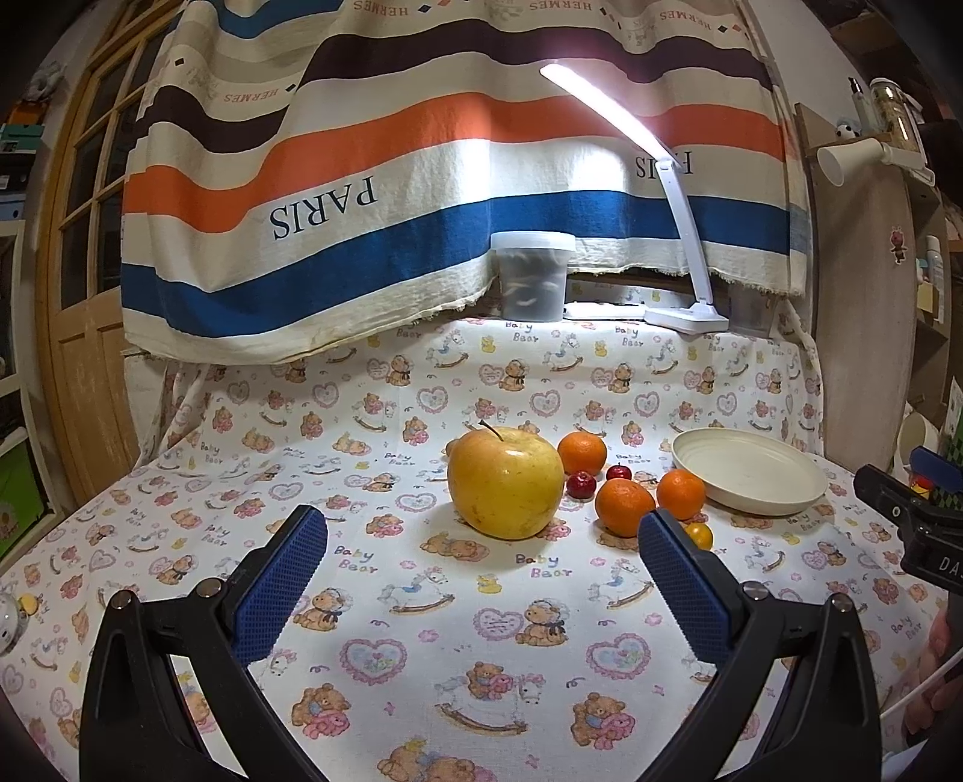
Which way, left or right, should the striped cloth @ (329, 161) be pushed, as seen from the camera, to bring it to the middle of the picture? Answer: Right
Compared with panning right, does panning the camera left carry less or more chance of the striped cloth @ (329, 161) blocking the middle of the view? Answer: More
